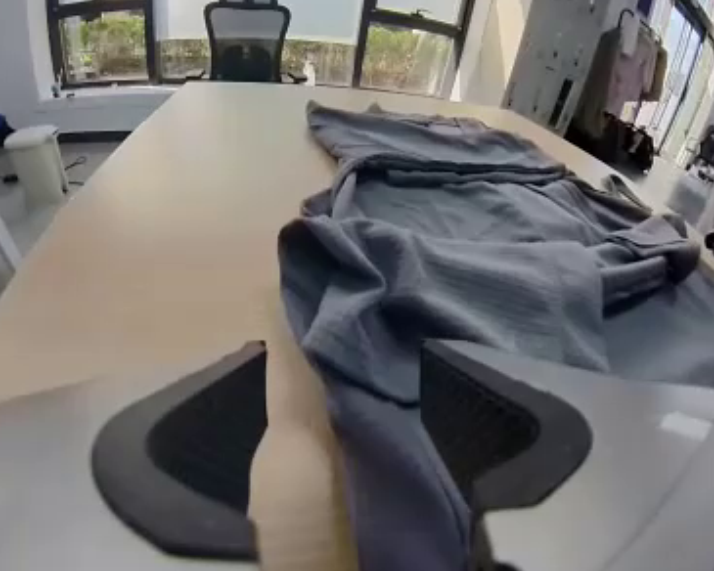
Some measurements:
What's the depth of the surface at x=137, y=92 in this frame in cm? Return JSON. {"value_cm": 149.4}
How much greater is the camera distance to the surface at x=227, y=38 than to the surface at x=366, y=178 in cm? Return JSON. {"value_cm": 91.6}
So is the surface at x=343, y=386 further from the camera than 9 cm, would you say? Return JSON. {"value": true}
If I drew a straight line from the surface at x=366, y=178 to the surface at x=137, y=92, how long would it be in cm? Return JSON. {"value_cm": 233.9}
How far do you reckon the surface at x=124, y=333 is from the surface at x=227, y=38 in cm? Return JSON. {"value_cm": 189.9}
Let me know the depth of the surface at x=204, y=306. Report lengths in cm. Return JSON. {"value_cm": 17.8}
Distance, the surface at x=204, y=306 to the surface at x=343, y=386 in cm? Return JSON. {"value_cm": 10.1}
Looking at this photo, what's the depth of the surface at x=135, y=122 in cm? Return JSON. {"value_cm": 164.0}
